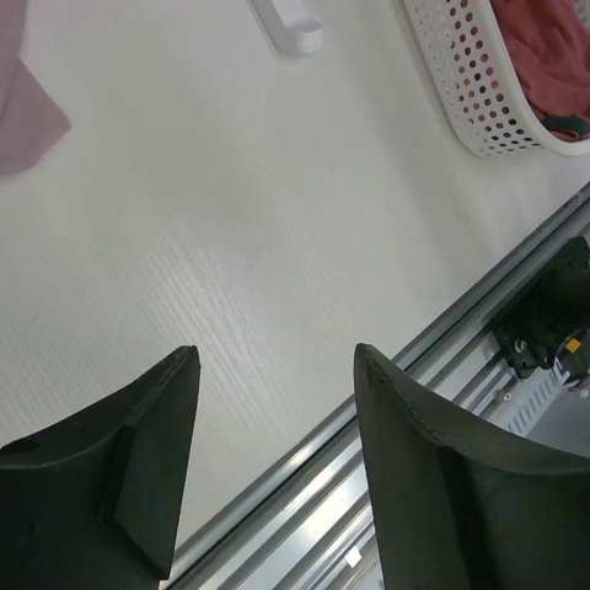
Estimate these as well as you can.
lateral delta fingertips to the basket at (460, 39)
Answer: Right by 156 millimetres
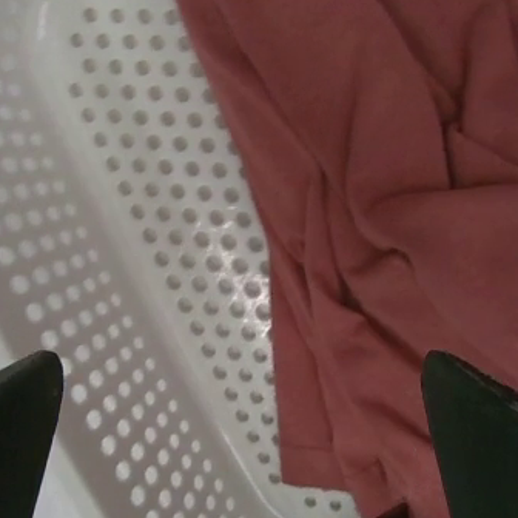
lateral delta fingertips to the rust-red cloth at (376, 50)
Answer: Right by 45 millimetres
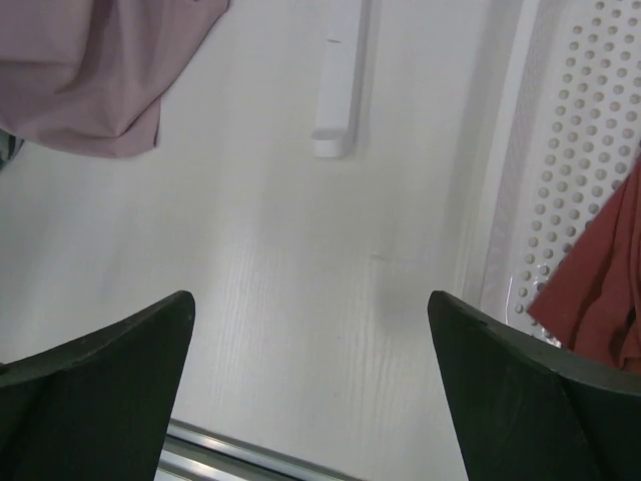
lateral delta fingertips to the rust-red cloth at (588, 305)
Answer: Right by 179 millimetres
